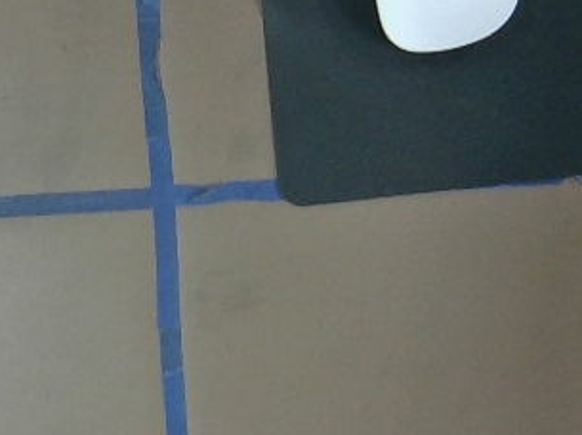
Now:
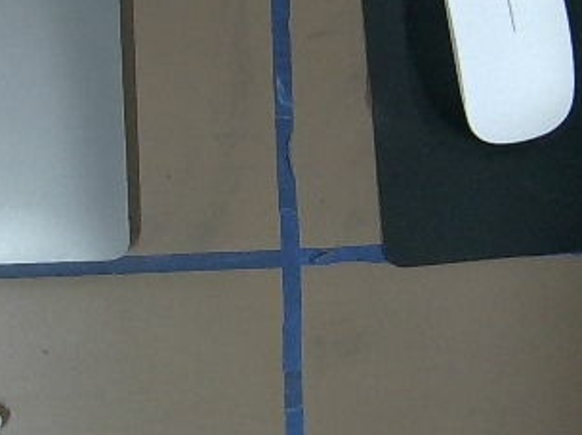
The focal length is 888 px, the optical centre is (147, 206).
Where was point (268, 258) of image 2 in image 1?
[135, 198]
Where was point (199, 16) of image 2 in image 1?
out of view
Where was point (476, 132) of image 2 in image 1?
[393, 36]
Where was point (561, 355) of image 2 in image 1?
[494, 307]
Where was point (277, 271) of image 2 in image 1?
[147, 214]
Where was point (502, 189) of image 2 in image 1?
[428, 107]
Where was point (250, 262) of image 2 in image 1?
[113, 203]
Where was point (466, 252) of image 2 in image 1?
[380, 186]
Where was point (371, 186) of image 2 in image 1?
[261, 106]
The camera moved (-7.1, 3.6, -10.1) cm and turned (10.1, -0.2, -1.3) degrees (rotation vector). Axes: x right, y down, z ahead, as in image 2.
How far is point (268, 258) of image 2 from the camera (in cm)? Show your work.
In image 1: (135, 198)
Lens distortion: small
With the camera's turn undone = (135, 198) rotated by (-10.1, 0.2, 1.3) degrees = (136, 356)
Shift in x = 136 − 268 = -132 px
Pixels from centre = 136 − 147 = -11 px
Depth = (focal length × move right − pixels from centre × move ahead) / shift = (888 × (-7.1) − (-11) × (-10.1)) / (-132) = (-6304.8 − 111.1) / (-132) = -6415.9 / (-132) = 48.6 cm
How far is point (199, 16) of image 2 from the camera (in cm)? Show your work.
In image 1: out of view, so can't triangulate
Depth by eye ≈ 47.7 cm
